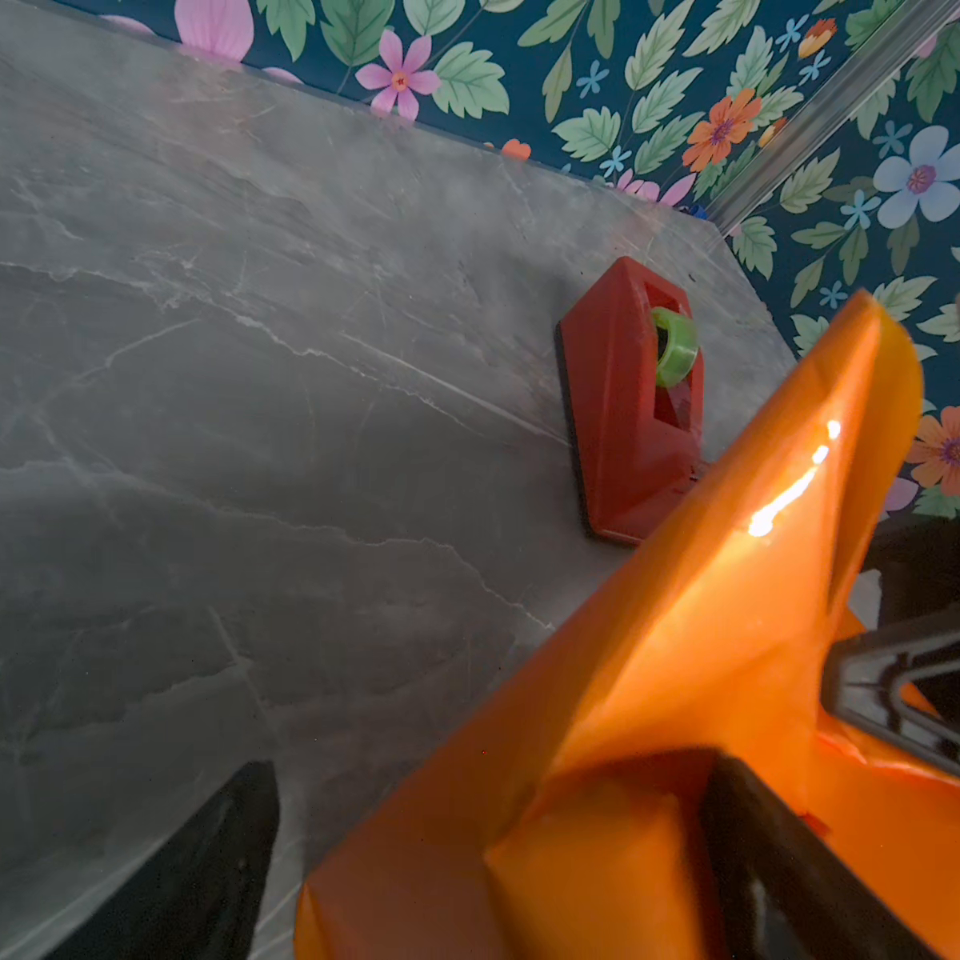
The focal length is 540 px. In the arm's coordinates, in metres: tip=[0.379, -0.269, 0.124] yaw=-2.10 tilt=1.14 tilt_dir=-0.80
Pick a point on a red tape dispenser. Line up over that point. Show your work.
Red tape dispenser: pixel (631, 406)
Where the gripper would land: (491, 798)
Gap right in the image ≈ 0.123 m
Gap up in the image ≈ 0.186 m
Image right, in the arm's axes = (cos(yaw), sin(yaw)) = (cos(-2.10), sin(-2.10)) = (-0.505, -0.863)
Image up, in the arm's axes = (-sin(yaw), cos(yaw)) = (0.863, -0.505)
Move = gap right × image right + gap up × image up = 0.123 × (-0.505, -0.863) + 0.186 × (0.863, -0.505) = (0.098, -0.200) m
Goal = tip + move = (0.379, -0.269) + (0.098, -0.200) = (0.477, -0.469) m
Distance to move = √(0.098² + (-0.200)²) = 0.223 m
Already lined up (within 0.02 m)? 0.223 ≥ 0.02, so no
